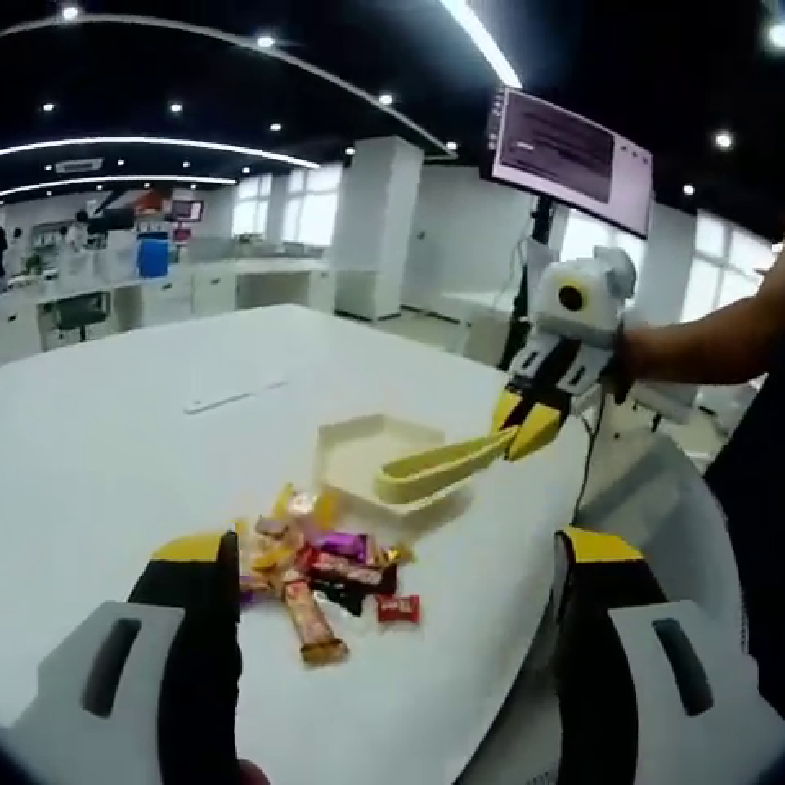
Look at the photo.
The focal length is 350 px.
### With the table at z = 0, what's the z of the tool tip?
0.196 metres

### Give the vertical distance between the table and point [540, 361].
0.220 metres

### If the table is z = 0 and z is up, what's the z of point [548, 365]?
0.217 metres

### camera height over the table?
0.291 metres

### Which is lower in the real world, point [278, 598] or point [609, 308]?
point [278, 598]

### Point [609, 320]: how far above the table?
0.271 metres

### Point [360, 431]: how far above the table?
0.016 metres

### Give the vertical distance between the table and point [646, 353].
0.246 metres

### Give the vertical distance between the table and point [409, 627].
0.000 metres

